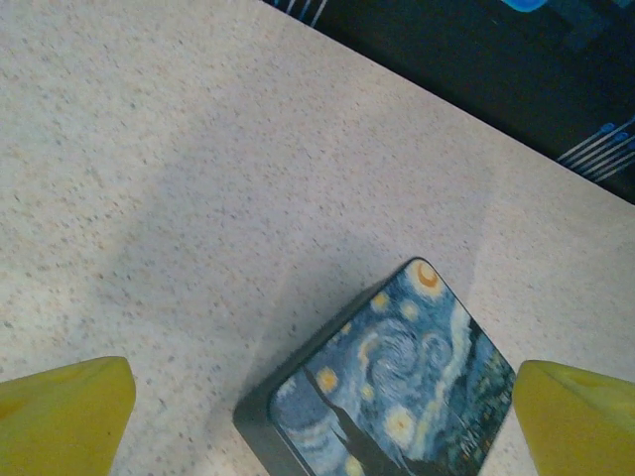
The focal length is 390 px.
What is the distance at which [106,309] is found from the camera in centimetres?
25.4

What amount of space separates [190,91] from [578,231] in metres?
0.605

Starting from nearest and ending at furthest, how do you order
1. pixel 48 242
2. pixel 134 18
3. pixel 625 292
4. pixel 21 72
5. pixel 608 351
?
pixel 48 242, pixel 21 72, pixel 134 18, pixel 608 351, pixel 625 292

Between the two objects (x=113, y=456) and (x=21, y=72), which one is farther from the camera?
(x=21, y=72)

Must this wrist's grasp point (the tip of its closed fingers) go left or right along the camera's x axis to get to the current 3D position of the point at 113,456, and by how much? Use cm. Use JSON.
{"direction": "left", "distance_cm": 4.7}

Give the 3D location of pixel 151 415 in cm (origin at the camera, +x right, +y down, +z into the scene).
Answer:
(-10.4, 11.1, 23.9)

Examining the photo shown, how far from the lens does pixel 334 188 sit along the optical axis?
40.0 cm

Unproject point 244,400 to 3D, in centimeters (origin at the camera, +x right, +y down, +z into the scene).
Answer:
(-4.8, 10.8, 25.5)

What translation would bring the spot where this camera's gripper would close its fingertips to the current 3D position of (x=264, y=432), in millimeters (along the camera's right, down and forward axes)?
(-31, 75, 121)

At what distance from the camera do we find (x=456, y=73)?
0.577 m

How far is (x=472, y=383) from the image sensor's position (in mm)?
272

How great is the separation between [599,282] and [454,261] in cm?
29.9

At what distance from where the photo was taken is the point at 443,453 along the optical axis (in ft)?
0.775

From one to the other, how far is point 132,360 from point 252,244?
12.6cm

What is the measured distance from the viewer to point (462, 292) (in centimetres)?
42.1

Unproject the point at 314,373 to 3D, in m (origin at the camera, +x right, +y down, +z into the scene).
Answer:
(-0.002, 0.078, 0.220)

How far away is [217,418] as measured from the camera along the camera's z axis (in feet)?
0.838

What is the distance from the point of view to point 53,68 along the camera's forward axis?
0.312 meters

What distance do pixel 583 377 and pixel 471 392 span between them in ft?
0.691

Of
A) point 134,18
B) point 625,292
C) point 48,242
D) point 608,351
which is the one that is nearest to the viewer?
point 48,242

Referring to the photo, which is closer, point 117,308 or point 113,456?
point 113,456

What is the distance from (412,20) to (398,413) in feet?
1.623

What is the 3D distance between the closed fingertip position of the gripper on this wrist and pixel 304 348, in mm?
188

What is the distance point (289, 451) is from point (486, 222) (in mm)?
405

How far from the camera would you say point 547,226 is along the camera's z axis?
0.570 metres

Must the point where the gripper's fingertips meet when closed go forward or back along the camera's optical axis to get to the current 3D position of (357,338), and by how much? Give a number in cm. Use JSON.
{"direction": "forward", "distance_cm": 15.1}

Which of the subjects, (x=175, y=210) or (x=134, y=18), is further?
(x=134, y=18)
